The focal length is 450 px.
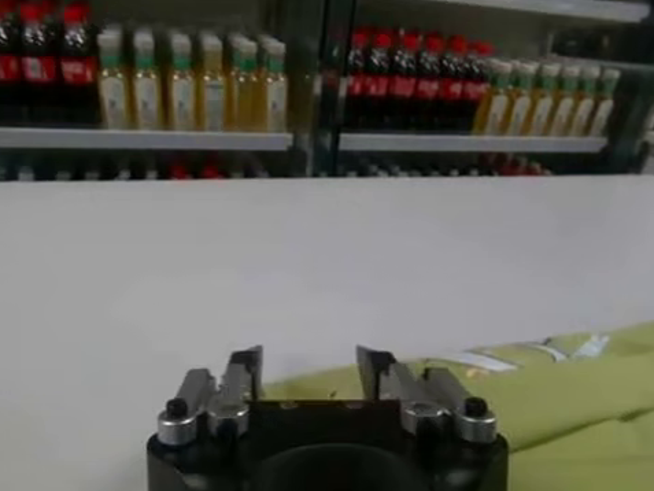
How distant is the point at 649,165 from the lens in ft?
4.303

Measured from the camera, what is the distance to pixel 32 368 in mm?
259

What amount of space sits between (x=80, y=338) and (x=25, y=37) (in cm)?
84.5

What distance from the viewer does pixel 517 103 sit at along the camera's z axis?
129.2cm

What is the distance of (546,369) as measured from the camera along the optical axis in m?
0.312

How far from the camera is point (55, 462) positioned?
0.690 ft

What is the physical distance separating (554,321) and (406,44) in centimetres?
93.2

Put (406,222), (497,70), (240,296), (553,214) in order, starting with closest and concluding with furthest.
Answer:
(240,296), (406,222), (553,214), (497,70)

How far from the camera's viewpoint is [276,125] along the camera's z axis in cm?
108.2

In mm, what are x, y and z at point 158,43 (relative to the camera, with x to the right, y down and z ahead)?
(-372, -445, 965)

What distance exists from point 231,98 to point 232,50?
106 mm

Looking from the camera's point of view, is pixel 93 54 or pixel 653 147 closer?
pixel 93 54

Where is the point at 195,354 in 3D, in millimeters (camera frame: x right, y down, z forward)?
(-87, 72, 291)

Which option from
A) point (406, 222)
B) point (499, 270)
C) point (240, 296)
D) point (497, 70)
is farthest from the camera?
point (497, 70)

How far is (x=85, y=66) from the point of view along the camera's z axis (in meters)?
0.893

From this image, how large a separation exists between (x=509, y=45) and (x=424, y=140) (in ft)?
2.093

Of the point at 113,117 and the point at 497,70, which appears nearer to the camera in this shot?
the point at 113,117

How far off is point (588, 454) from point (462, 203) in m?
0.384

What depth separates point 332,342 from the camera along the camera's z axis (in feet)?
1.063

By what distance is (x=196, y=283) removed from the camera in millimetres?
363

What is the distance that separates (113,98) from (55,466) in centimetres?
90.3

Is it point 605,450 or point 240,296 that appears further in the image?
point 240,296

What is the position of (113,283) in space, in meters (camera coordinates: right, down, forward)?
(-0.171, 0.030, 0.346)
